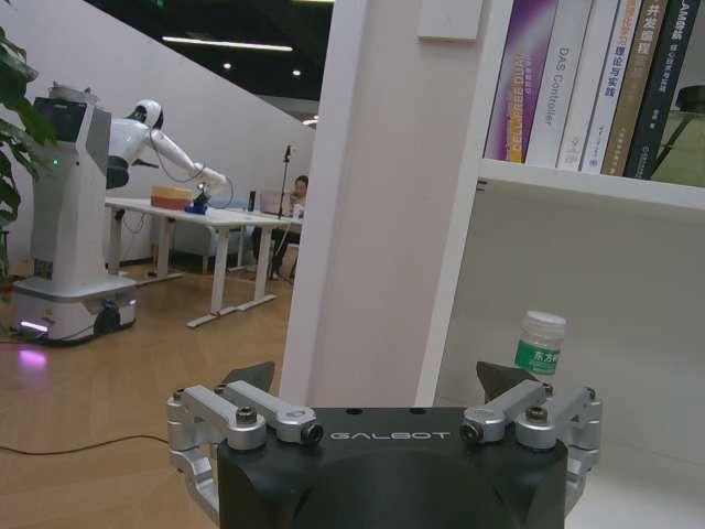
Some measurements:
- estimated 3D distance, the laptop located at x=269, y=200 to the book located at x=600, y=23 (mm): 4327
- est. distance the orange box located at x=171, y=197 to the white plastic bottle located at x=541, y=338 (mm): 3073
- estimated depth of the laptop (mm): 4562
